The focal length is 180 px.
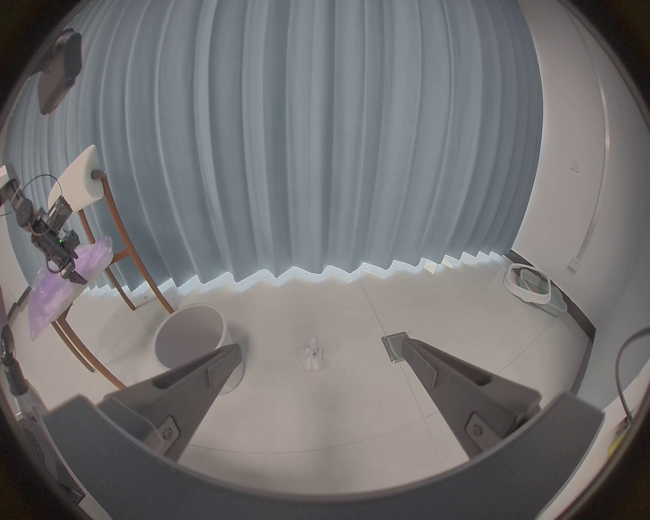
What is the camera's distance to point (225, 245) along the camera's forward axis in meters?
0.736

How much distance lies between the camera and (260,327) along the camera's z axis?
680 millimetres

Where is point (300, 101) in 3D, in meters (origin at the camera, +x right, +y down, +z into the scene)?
(-0.096, -0.613, 0.522)

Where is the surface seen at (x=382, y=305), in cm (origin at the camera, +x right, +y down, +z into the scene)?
(26.9, 20.8, 79.0)

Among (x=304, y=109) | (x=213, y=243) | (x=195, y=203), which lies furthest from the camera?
(x=213, y=243)

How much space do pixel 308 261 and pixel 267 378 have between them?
0.576 meters

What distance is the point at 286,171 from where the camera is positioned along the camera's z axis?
0.697 meters

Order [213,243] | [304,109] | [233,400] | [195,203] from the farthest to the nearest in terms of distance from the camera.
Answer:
[213,243]
[195,203]
[304,109]
[233,400]

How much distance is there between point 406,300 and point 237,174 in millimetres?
972

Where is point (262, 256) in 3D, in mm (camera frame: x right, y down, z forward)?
(-337, -25, 905)

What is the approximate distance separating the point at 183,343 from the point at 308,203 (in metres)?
0.714

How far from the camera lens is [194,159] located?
575 millimetres

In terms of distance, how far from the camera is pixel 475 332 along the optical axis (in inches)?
24.29

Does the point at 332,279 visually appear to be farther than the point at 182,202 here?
Yes

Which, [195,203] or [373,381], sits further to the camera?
[195,203]

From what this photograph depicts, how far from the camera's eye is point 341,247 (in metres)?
0.899

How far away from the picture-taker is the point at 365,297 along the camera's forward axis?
835 mm

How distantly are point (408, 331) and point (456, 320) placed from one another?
277 millimetres

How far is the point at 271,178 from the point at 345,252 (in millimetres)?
504

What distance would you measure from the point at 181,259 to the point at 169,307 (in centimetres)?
27.4

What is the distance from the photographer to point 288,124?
587 mm

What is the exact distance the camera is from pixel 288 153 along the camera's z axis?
654 mm

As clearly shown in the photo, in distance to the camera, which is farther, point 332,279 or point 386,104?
point 332,279
